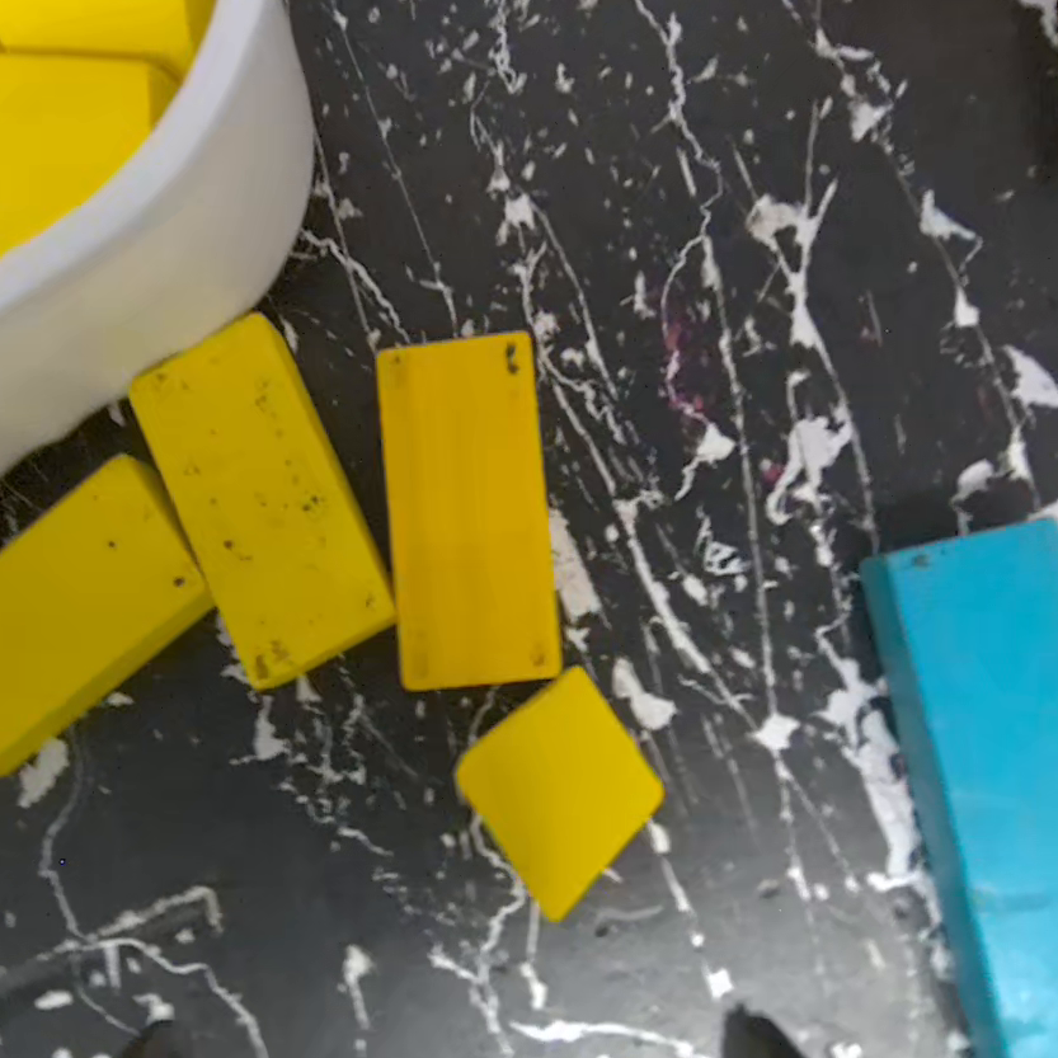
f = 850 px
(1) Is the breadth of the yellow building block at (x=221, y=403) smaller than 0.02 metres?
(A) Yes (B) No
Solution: B
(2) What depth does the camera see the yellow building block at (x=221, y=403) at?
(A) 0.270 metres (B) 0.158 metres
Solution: B
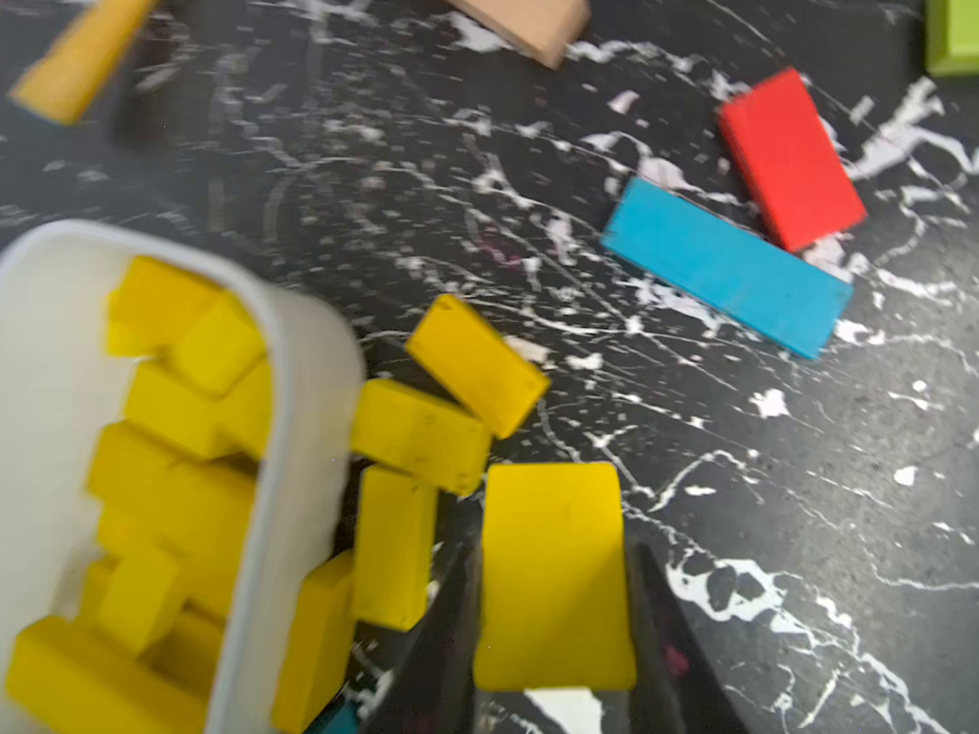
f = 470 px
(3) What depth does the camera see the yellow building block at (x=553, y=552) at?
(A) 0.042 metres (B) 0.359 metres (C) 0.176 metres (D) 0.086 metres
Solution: D
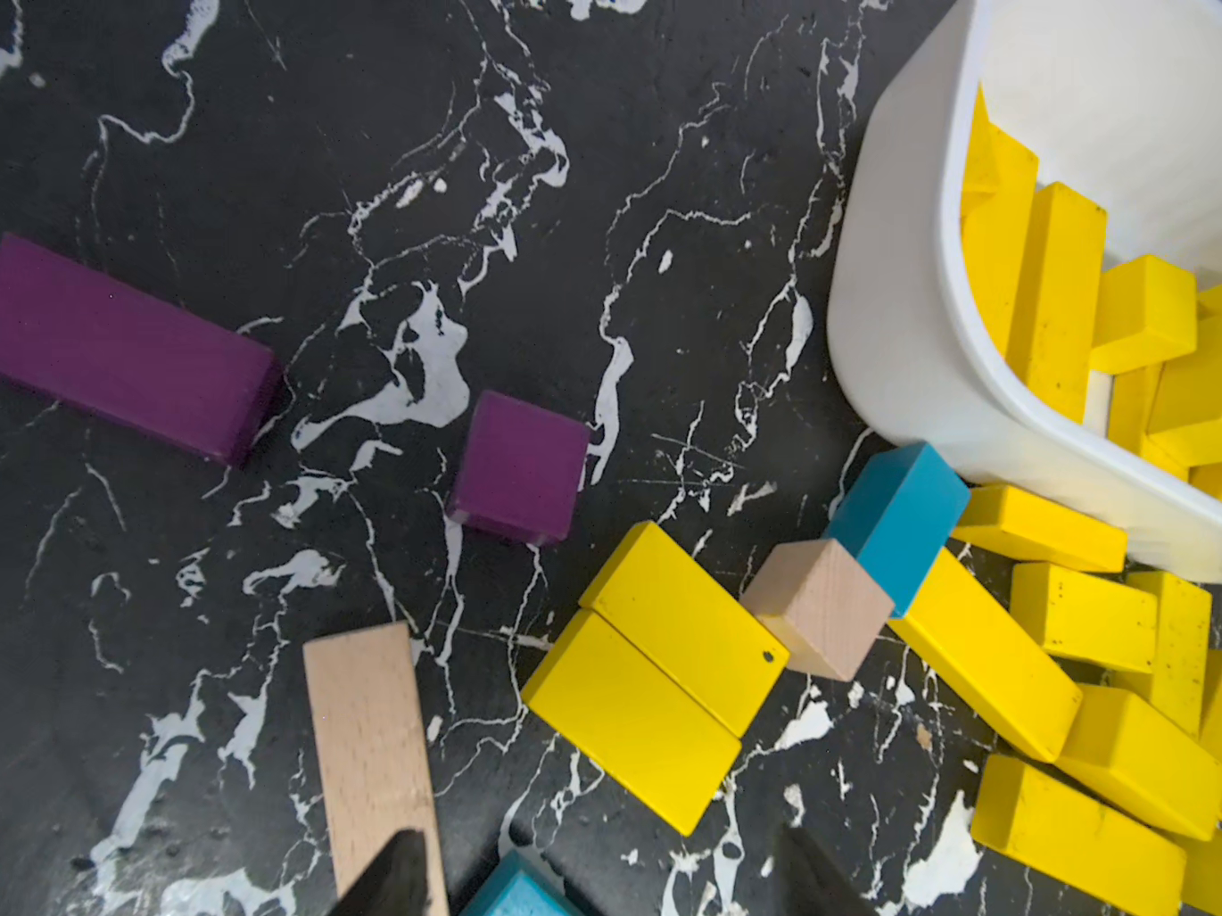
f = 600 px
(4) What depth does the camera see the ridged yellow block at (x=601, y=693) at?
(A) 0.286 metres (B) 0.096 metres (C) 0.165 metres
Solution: C
